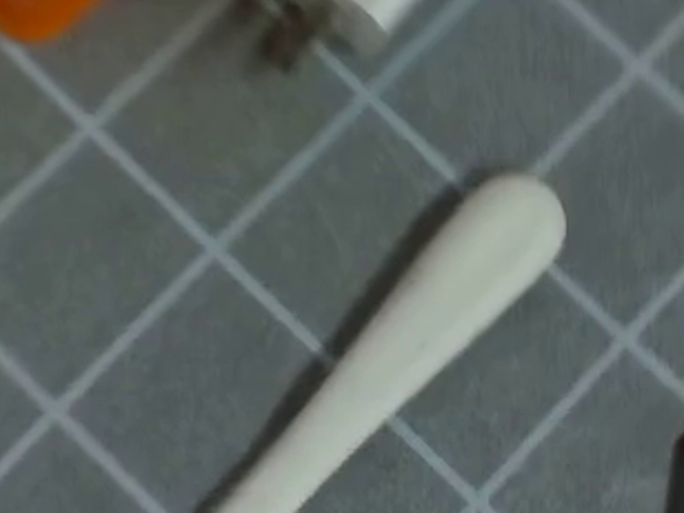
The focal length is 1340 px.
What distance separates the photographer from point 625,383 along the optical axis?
31.8cm

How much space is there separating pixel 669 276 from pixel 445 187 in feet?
0.184

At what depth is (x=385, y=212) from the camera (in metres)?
0.319

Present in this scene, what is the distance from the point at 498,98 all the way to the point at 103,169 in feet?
0.317

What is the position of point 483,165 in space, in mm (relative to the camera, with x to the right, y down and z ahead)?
(34, -22, 323)

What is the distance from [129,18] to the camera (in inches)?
12.64

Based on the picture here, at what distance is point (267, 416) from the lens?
310mm

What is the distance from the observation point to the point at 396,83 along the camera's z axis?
0.324 m

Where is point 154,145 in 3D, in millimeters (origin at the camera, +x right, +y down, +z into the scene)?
(-45, -27, 317)

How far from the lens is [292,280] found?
315 millimetres

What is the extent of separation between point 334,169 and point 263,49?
34mm

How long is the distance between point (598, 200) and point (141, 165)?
0.358 feet

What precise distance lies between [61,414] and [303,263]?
66mm

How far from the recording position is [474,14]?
1.079 ft

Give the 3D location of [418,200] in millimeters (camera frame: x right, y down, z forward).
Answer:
(18, -13, 320)

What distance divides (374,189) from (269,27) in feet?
0.155

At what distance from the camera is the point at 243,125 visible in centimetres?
31.9

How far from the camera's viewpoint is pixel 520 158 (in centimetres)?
32.4
